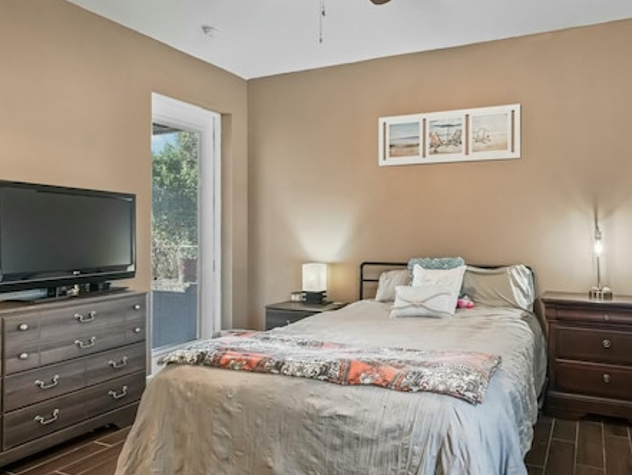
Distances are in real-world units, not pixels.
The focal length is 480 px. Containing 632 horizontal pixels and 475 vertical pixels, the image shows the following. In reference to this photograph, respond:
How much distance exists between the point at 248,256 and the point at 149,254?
124 centimetres

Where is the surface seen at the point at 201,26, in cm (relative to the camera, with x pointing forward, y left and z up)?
(382, 88, 164)

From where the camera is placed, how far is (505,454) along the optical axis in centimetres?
179

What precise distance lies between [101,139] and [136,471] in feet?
8.07

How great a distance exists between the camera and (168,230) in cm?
456

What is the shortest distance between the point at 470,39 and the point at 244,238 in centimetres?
290

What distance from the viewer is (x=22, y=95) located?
3292 mm

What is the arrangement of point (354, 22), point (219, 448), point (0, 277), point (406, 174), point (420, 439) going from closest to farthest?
point (420, 439) → point (219, 448) → point (0, 277) → point (354, 22) → point (406, 174)

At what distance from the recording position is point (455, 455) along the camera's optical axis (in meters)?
1.59

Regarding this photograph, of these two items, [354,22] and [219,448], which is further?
[354,22]

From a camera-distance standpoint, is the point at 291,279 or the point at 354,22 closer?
the point at 354,22

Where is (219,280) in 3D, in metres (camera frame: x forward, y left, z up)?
(4.99, 0.94, -0.43)

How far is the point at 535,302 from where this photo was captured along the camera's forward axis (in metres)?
3.65

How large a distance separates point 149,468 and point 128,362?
1.43 m

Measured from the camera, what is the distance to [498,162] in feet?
12.5

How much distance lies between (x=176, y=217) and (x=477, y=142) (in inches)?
111

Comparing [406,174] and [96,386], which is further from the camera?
[406,174]

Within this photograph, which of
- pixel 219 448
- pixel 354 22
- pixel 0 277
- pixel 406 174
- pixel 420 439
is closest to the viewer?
pixel 420 439

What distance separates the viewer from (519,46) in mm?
3709

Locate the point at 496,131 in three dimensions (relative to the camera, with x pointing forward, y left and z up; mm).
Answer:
(3814, -1500, 880)

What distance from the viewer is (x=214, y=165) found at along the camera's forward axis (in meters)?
4.95

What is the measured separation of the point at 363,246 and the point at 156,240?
183 centimetres

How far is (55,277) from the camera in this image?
319cm
